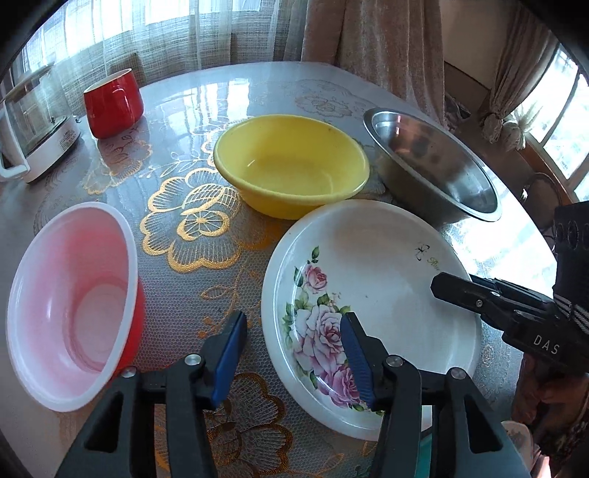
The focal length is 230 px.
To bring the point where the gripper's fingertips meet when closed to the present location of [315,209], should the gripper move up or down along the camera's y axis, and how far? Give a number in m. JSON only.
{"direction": "up", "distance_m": 0.065}

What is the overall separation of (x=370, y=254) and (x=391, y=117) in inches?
6.96

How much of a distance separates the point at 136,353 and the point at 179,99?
0.374 metres

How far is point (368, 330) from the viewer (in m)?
0.131

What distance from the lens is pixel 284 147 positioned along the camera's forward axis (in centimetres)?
19.0

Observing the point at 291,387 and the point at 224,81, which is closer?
the point at 291,387

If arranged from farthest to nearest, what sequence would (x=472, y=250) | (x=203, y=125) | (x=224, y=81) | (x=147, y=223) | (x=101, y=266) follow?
(x=224, y=81)
(x=203, y=125)
(x=472, y=250)
(x=147, y=223)
(x=101, y=266)

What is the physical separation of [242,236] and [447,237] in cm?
19.5

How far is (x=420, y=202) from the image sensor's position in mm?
172

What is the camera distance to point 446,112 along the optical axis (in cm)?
129.3

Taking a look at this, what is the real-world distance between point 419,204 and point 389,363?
15.9cm

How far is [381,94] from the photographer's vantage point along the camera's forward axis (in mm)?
407

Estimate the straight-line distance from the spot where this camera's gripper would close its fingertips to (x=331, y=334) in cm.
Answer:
2.6

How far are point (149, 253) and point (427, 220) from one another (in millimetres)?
243

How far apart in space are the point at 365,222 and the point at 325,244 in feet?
0.113

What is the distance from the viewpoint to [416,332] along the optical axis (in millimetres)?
137

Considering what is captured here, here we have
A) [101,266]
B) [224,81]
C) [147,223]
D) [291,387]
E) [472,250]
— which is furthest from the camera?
[224,81]

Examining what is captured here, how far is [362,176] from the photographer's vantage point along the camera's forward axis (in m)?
0.148

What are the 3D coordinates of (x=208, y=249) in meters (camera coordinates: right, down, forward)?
(-0.058, -0.004, 0.148)

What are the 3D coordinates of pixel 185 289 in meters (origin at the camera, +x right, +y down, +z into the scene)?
(-0.068, 0.021, 0.132)

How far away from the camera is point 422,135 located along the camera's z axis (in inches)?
8.36

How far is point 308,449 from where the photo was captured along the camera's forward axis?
93mm

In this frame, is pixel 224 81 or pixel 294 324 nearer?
pixel 294 324

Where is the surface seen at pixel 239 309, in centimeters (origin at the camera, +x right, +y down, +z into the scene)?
(-3.2, 3.2, 13.1)

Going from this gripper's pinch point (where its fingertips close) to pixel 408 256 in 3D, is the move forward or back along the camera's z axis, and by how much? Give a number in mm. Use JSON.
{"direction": "forward", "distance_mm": 27}

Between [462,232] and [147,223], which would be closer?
[147,223]

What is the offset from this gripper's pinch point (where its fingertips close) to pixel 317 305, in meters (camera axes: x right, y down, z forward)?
(0.015, -0.005, 0.001)
